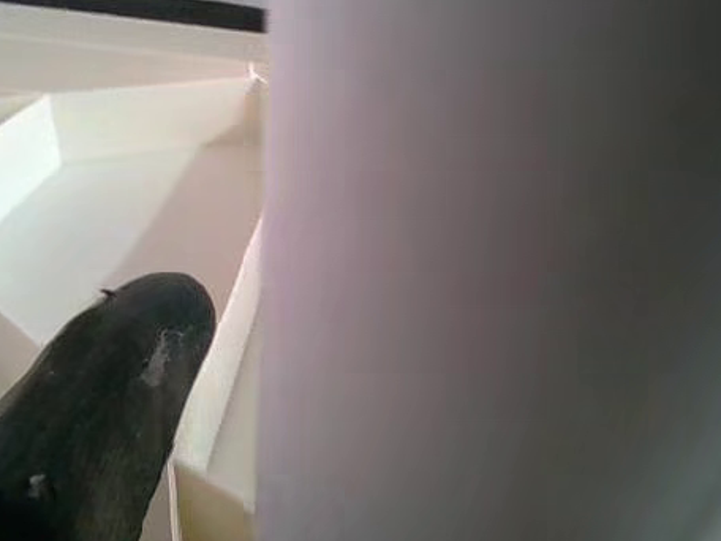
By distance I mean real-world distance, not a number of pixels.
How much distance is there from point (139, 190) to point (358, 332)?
0.250 meters

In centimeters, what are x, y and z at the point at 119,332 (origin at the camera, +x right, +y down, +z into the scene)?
(-2.9, 0.7, 7.6)

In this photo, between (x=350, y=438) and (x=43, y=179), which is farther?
(x=43, y=179)

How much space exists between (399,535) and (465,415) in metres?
0.016

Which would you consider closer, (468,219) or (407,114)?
(468,219)

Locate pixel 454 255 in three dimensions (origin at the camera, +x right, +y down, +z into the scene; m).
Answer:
(0.007, -0.001, 0.050)

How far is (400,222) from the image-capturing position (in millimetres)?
88

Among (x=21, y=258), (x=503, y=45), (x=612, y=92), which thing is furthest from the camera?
(x=21, y=258)

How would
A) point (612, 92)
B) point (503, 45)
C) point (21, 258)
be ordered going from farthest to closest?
point (21, 258) → point (503, 45) → point (612, 92)

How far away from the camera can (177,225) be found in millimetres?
266

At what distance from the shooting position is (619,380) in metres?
0.051

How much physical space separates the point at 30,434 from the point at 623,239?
0.056 m

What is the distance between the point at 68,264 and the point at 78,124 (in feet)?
0.338

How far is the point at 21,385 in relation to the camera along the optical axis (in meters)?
0.067

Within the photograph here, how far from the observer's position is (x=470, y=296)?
0.052m

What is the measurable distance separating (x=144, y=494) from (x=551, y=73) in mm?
61

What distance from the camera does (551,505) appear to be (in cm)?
5.6

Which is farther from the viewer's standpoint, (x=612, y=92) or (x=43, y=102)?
(x=43, y=102)

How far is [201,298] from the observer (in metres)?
0.091

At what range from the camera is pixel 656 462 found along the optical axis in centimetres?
5.4

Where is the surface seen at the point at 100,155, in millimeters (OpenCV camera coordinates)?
(-130, -57, 311)

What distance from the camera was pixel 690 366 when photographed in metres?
0.051
